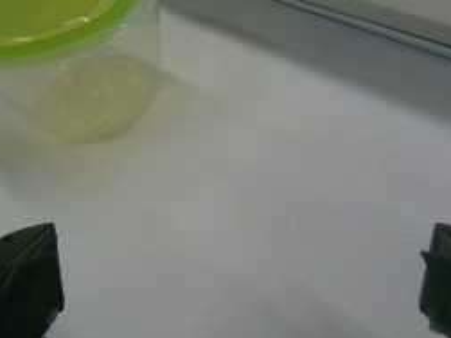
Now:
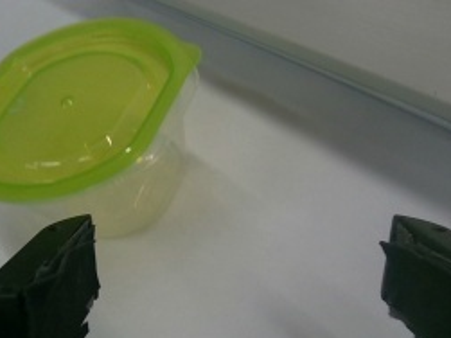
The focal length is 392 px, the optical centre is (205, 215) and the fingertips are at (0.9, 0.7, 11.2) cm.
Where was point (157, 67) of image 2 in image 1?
out of view
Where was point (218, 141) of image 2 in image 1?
[193, 60]
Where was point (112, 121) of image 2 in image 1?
[88, 7]
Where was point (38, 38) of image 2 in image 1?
out of view
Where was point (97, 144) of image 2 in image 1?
[72, 21]
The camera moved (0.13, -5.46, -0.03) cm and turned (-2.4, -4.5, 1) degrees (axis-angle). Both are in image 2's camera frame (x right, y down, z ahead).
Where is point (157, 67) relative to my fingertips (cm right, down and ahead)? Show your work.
In image 1: out of view, so can't triangulate
Estimated depth: about 16.6 cm
Right of the camera = (x - centre x) * depth / focal length = (157 - 205) * 16.6 / 392 = -2.0 cm
Down from the camera = (y - centre y) * depth / focal length = (67 - 215) * 16.6 / 392 = -6.3 cm
Offset = (right, down, depth) - fingertips = (-2.0, -6.3, 16.6) - (0.9, 0.7, 11.2) = (-2.9, -7.0, 5.4) cm
Between the fingers? no
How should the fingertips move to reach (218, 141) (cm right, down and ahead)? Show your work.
In image 1: (193, 60)
Lens distortion: small
Corrected for the turn = (193, 60) rotated by (2.4, 4.5, -1) degrees = (221, 41)
Shift in y = 41 - 141 = -100 px
Pixels from centre = 41 - 215 = -174 px
Depth = (focal length * move down - pixels from centre * move ahead) / shift = (392 * (-5.46) - (-174) * (-0.03)) / (-100) = (-2140.32 - 5.22) / (-100) = -2145.54 / (-100) = 21.5 cm
Right of the camera = (x - centre x) * depth / focal length = (218 - 205) * 21.5 / 392 = 0.7 cm
Down from the camera = (y - centre y) * depth / focal length = (141 - 215) * 21.5 / 392 = -4.1 cm
Offset = (right, down, depth) - fingertips = (0.7, -4.1, 21.5) - (0.9, 0.7, 11.2) = (-0.2, -4.8, 10.3) cm
Between the fingers? no
